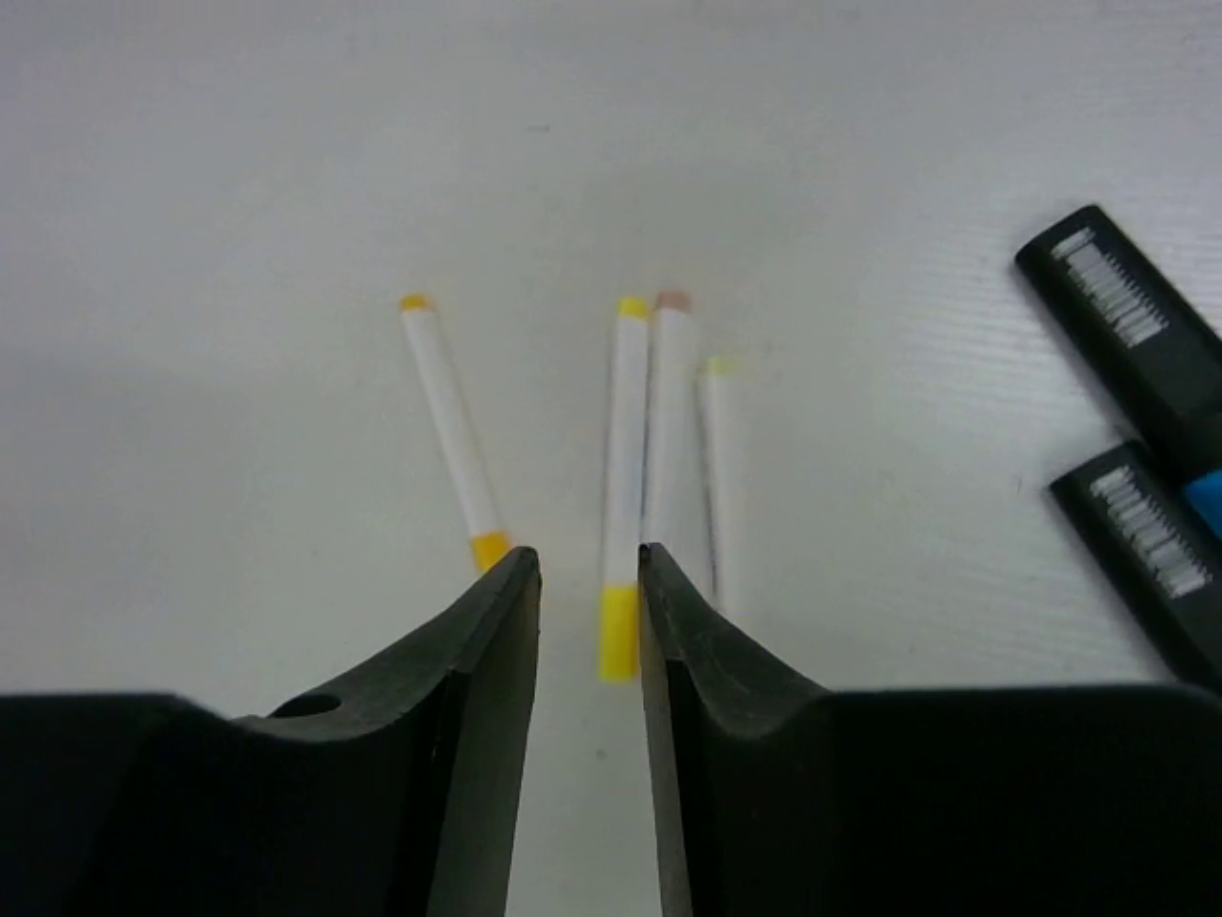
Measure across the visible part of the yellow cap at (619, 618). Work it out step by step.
Real size ≈ 3.0 cm
Edge pixels: (619, 585), (619, 679)
Apparent size = 679 − 585 = 94 px
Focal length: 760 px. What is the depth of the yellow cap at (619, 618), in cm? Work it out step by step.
Depth = focal length × real size ÷ apparent size = 760 × 3.0 ÷ 94 = 24.3 cm
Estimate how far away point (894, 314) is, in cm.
22.0
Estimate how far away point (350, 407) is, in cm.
28.9
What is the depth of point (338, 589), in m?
0.285
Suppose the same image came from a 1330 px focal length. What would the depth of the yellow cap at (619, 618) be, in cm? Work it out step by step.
Depth = focal length × real size ÷ apparent size = 1330 × 3.0 ÷ 94 = 42.4 cm
